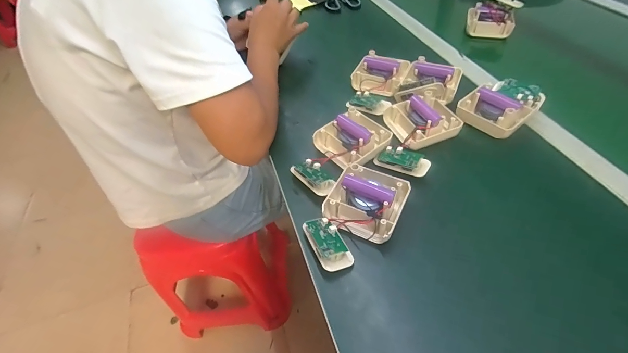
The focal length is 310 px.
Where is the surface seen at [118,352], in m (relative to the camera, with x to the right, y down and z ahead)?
(-0.657, 0.590, 1.048)

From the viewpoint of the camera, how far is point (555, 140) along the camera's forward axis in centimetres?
47.2

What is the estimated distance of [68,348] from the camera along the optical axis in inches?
41.52

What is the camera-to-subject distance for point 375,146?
470 millimetres

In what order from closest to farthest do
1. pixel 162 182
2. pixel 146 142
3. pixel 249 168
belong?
pixel 146 142, pixel 162 182, pixel 249 168

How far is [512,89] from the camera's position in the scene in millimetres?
516

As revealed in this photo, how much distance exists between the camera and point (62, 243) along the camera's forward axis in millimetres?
1301

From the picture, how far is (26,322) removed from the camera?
3.601ft

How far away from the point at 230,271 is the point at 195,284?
36.0 cm

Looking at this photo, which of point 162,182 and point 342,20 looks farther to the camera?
point 342,20

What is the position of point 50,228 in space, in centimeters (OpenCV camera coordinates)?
(-118.5, 23.6, 140.4)

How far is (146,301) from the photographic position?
113.7cm

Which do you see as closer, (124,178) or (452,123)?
(452,123)

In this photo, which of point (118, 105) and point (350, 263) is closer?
point (350, 263)

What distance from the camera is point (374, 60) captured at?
0.582 meters

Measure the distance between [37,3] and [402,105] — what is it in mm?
493

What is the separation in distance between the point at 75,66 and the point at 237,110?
7.97 inches

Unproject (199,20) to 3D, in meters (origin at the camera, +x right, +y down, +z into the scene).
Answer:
(-0.140, -0.190, 0.379)

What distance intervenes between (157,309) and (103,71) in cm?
99.9

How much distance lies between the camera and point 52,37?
376 millimetres

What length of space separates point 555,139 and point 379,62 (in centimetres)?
30.9

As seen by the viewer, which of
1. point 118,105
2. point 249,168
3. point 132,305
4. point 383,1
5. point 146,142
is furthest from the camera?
point 132,305

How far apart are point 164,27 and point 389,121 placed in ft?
1.128
